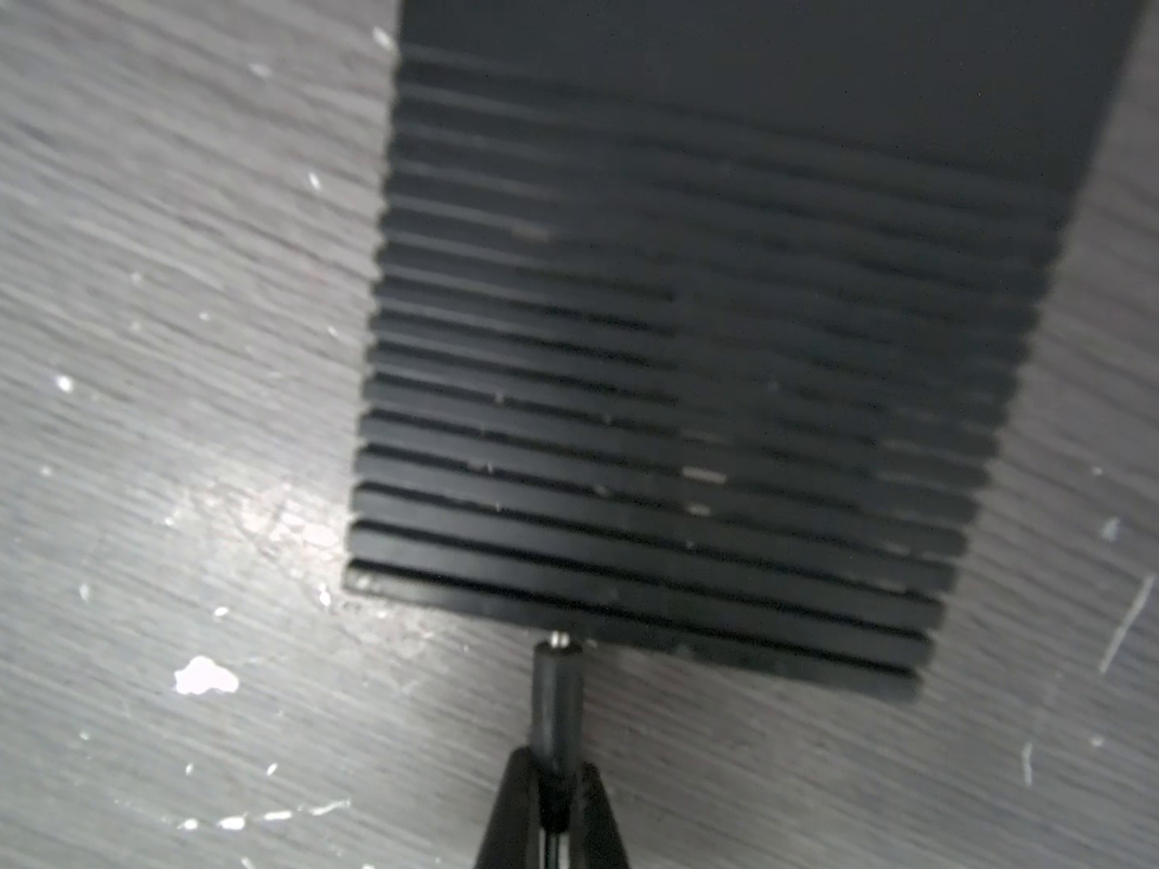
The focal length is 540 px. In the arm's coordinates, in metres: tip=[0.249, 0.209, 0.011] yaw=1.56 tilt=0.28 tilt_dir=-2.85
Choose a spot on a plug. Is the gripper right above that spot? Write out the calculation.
Plug: at (554, 690)
Spot straight below the gripper: (572, 782)
Offset right in the image ≈ -0.002 m
Offset up in the image ≈ 0.022 m
Image right, in the arm's axes = (cos(yaw), sin(yaw)) = (cos(1.56), sin(1.56)) = (0.011, 1.000)
Image up, in the arm's axes = (-sin(yaw), cos(yaw)) = (-1.000, 0.011)
Move = offset right × image right + offset up × image up = -0.002 × (0.011, 1.000) + 0.022 × (-1.000, 0.011) = (-0.022, -0.002) m
Goal = tip + move = (0.249, 0.209) + (-0.022, -0.002) = (0.227, 0.207) m
Length of the move = √((-0.022)² + (-0.002)²) = 0.022 m
Lined up (within 0.02 m)? 0.022 ≥ 0.02, so no
